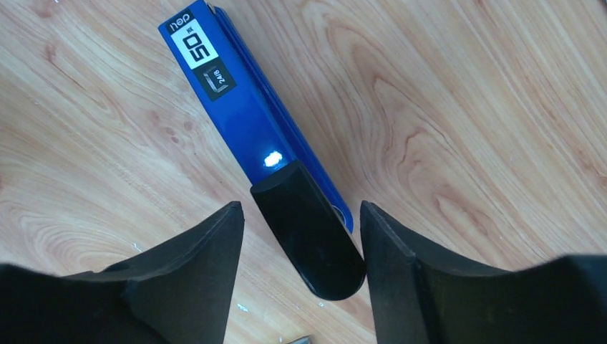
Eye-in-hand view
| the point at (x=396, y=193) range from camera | 19.2 cm |
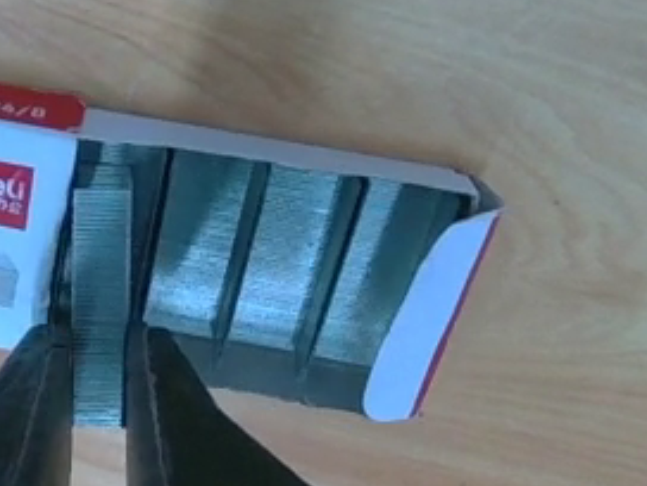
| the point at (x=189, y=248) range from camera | 14.7 cm |
